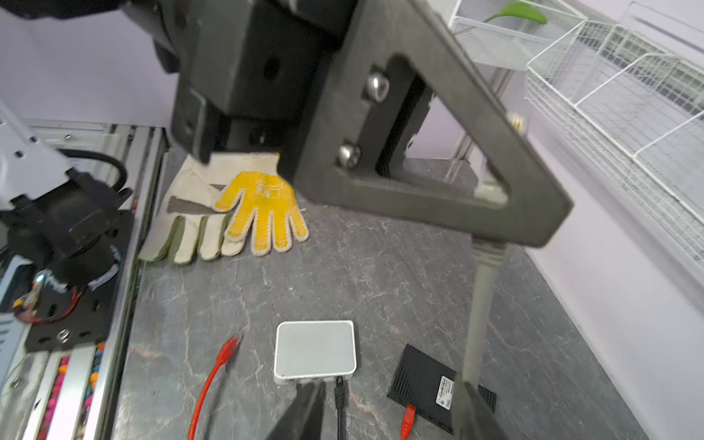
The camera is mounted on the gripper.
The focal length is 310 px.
<question>Along the camera's depth axis, how much farther is the table seen at <370, 281> than pixel <262, 320>? A rough figure will do. Use a full sentence.</question>
<answer>Behind pixel <262, 320>, at a greater camera distance, sits the table seen at <370, 281>, by 73 mm.</answer>
<question>camera to pixel <609, 224> distance pls
A rough figure will do. Use a full sentence.</question>
<answer>The scene depth at pixel <609, 224> is 518 mm.</answer>
<question>In this image, is pixel <333, 343> over 990 mm away from the camera? (Y/N)</question>
<answer>N.</answer>
<question>Camera-wise, pixel <254, 349> or pixel <210, 194>, which is closer? Use a full sentence.</question>
<answer>Of pixel <254, 349> and pixel <210, 194>, the one in front from the camera's view is pixel <254, 349>.</answer>
<question>Compare the depth of pixel <498, 199> and pixel <572, 19>. Which is farther? Use a full sentence.</question>
<answer>Ranking pixel <498, 199> and pixel <572, 19> by depth, the farther comes out as pixel <572, 19>.</answer>
